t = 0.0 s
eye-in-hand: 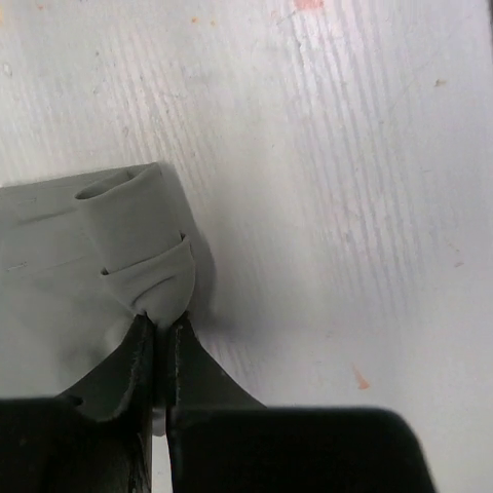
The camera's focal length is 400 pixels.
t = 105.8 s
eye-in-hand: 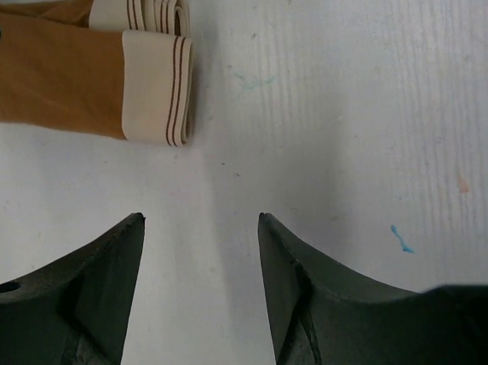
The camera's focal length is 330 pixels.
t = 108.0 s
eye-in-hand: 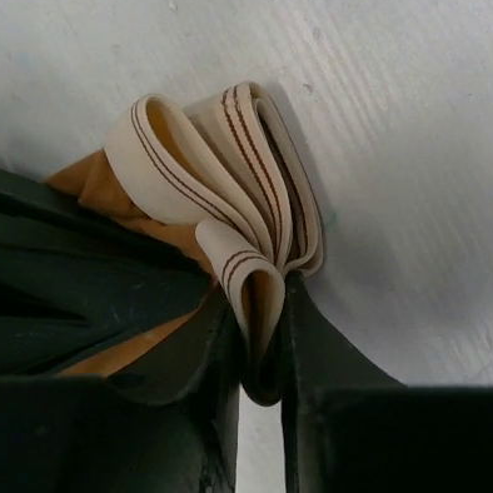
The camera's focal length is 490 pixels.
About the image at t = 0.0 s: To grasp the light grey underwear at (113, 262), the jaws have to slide left.
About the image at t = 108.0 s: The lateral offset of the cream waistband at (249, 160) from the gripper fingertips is 0.5 cm to the left.
